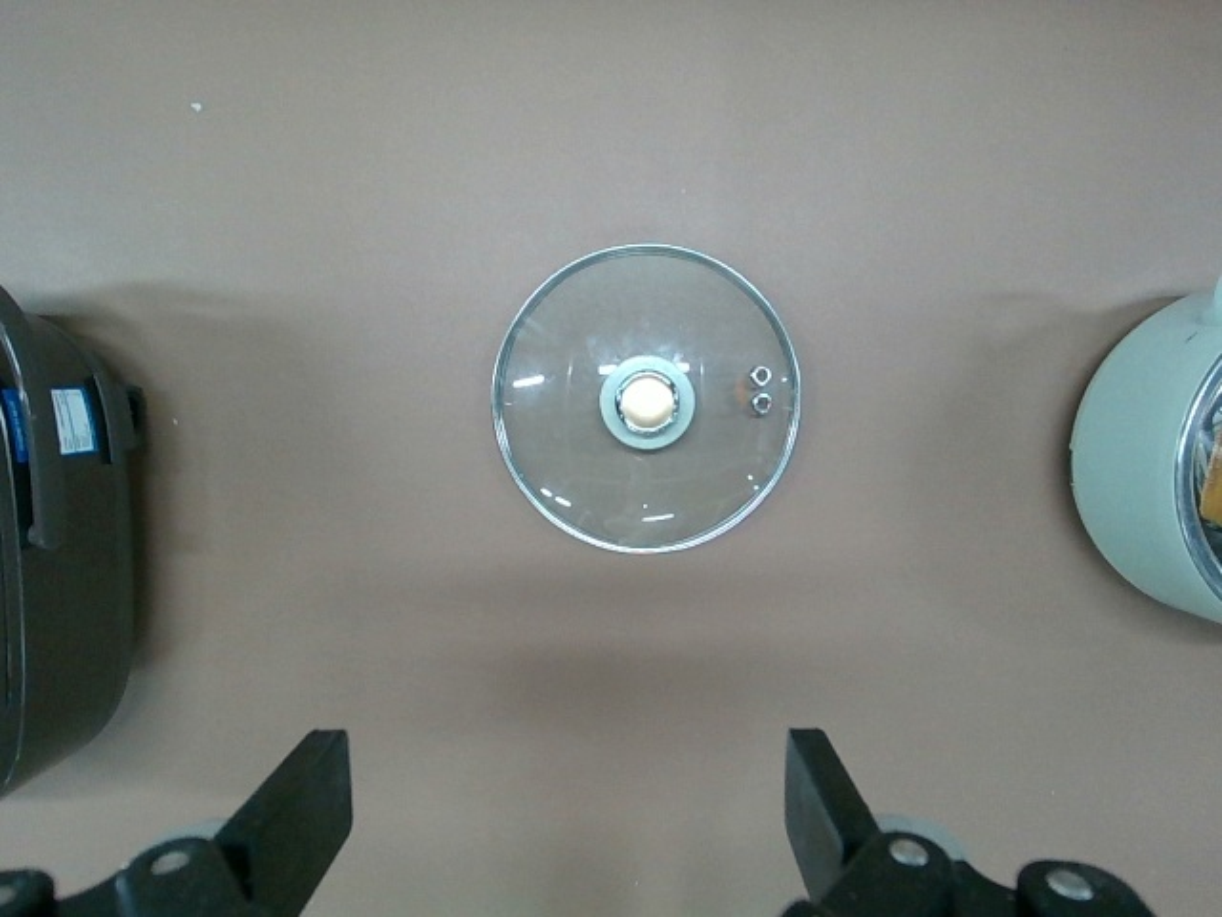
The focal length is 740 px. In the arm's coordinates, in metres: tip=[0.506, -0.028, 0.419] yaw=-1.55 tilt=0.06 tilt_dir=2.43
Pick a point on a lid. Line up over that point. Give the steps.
Lid: pixel (646, 373)
Where the gripper would land: (625, 474)
Gap right in the picture ≈ 0.019 m
Gap up in the picture ≈ 0.079 m
Picture right, in the arm's axes = (cos(yaw), sin(yaw)) = (cos(-1.55), sin(-1.55)) = (0.021, -1.000)
Picture up, in the arm's axes = (-sin(yaw), cos(yaw)) = (1.000, 0.021)
Move = gap right × picture right + gap up × picture up = 0.019 × (0.021, -1.000) + 0.079 × (1.000, 0.021) = (0.079, -0.017) m
New position = tip + move = (0.506, -0.028) + (0.079, -0.017) = (0.585, -0.045) m
Distance to move = √(0.079² + (-0.017)²) = 0.081 m
Lined up before moving (within 0.02 m)? 0.081 ≥ 0.02, so no
